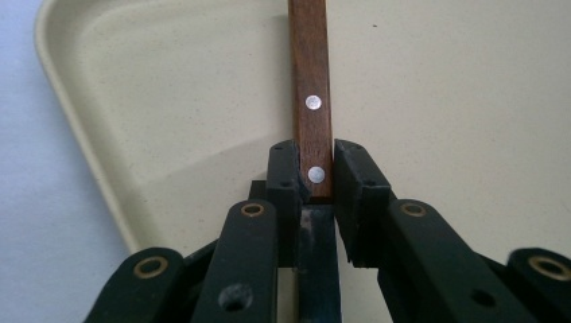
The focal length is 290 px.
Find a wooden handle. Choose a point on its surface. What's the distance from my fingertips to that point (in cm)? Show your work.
Where the fingertips would meet: at (311, 166), depth ≈ 11.2 cm
Wooden handle: at (307, 18), depth ≈ 10.9 cm
Forward = object depth - fingertip depth = 10.9 - 11.2 = -0.3 cm
Right of the fingertips ≈ -0.2 cm
Down from the fingertips ≈ -5.5 cm
Total distance = sqrt(forward^2 + right^2 + down^2) = sqrt((-0.3)^2 + (-0.2)^2 + (-5.5)^2) = 5.5 cm
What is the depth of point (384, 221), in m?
0.07
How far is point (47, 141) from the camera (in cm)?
9.7
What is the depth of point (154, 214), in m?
0.10
